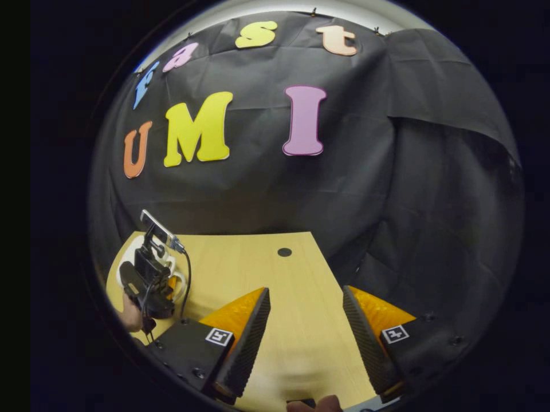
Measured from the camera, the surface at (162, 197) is 30 inches away.
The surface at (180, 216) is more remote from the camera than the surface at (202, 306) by 14 inches.
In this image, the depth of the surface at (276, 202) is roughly 32 inches.
